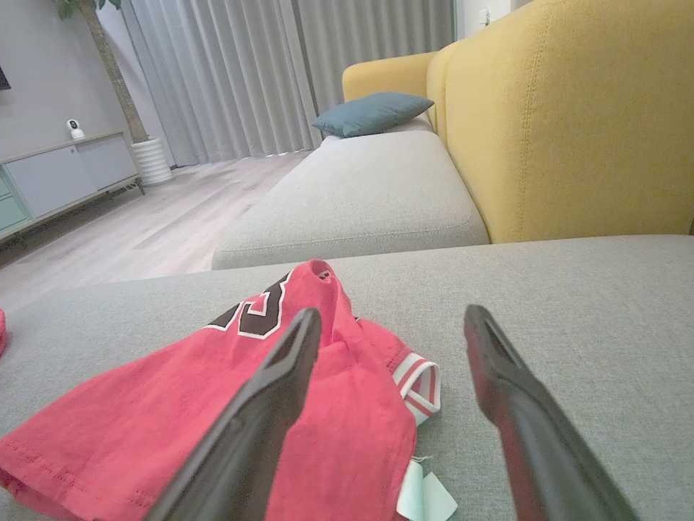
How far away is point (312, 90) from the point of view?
3.66 metres

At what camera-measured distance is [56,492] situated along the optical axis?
0.742 ft

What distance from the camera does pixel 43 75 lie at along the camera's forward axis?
9.065 ft

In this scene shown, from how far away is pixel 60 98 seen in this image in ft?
9.42

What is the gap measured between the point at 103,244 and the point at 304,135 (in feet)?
7.54

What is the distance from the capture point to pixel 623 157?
18.82 inches

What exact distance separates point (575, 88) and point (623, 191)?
0.561 ft

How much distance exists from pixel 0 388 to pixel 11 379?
12 mm

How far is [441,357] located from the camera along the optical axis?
280 millimetres

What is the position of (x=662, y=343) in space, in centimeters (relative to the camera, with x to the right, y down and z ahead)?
(25.1, 6.5, 24.9)

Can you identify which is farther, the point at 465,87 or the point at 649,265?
the point at 465,87

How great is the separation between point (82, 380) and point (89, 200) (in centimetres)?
276.7

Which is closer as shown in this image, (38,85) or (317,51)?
(38,85)

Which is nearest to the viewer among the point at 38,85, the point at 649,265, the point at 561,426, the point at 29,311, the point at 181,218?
the point at 561,426

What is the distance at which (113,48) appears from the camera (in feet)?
11.23

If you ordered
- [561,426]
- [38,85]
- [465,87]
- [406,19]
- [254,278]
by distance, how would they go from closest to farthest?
[561,426] → [254,278] → [465,87] → [38,85] → [406,19]

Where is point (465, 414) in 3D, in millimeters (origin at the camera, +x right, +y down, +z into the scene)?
(82, 106, 231)

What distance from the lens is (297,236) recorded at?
0.71 meters

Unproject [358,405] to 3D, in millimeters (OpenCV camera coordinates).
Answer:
(7, 84, 201)

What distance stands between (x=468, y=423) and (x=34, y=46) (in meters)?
3.72

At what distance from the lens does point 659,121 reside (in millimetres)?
451

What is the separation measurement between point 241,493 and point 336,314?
0.626 ft

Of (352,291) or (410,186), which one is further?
(410,186)
